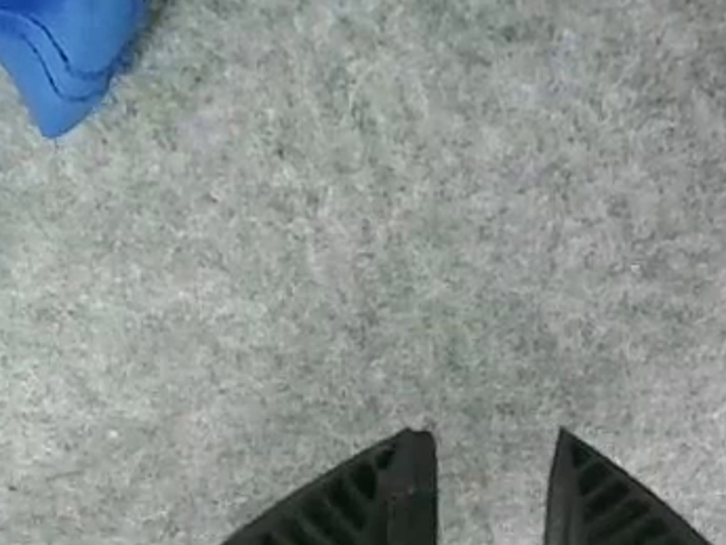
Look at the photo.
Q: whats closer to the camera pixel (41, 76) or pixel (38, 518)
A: Pixel (41, 76).
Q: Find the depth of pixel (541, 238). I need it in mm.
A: 213 millimetres.
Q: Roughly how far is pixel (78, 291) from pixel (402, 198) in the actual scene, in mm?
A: 81 millimetres.
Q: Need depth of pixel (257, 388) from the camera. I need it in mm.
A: 239 millimetres.
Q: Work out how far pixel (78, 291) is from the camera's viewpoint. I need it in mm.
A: 236 millimetres.
